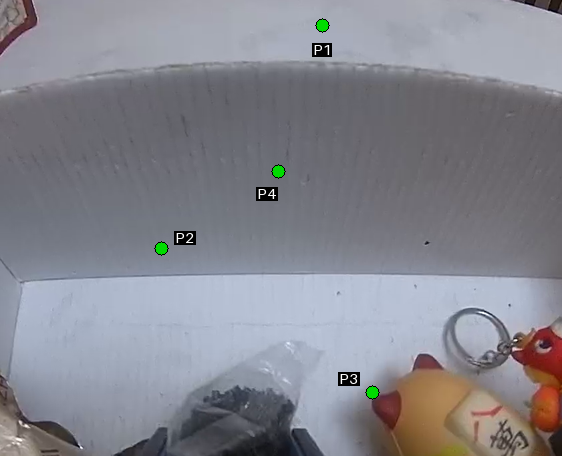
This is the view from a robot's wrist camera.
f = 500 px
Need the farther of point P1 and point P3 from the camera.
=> Point P1 is the more distant one.
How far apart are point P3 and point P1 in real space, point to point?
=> About 244 millimetres.
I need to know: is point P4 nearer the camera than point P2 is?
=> Yes
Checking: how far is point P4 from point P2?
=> It comes to 64 millimetres.
